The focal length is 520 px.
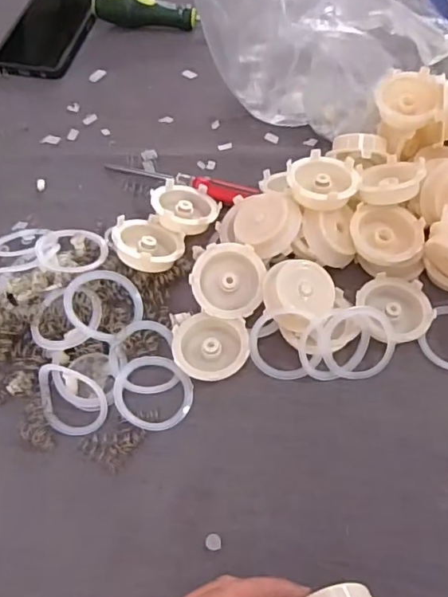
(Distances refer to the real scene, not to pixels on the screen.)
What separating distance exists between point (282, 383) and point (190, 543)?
0.121 metres

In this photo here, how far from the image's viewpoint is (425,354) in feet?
1.218

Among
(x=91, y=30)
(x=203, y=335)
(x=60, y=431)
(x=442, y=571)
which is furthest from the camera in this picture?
(x=91, y=30)

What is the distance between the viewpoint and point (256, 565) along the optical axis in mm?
303

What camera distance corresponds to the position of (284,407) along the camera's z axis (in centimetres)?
35.6

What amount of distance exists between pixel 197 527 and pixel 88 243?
23.7 centimetres

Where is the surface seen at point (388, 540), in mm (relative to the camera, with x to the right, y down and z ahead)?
(101, 148, 307)

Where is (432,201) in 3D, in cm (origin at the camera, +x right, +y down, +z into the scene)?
(15.8, -7.3, 39.4)

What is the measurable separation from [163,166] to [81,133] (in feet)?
0.305

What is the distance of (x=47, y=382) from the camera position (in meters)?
0.364

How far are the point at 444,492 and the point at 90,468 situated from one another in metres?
0.228

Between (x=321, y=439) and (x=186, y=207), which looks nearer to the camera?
(x=321, y=439)

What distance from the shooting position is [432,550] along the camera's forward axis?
11.89 inches

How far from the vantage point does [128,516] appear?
325mm

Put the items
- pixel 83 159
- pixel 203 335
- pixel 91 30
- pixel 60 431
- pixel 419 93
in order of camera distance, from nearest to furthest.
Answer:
1. pixel 60 431
2. pixel 203 335
3. pixel 419 93
4. pixel 83 159
5. pixel 91 30

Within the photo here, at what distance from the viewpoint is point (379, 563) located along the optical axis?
30.1 centimetres

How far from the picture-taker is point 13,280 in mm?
402

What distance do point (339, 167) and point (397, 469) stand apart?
22.4 cm

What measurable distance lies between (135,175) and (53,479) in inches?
10.58

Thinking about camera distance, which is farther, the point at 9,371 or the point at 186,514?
the point at 9,371

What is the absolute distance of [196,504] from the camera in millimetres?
325

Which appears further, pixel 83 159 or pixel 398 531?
pixel 83 159

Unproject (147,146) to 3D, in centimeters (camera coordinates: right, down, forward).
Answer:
(-7.1, -14.0, 49.2)
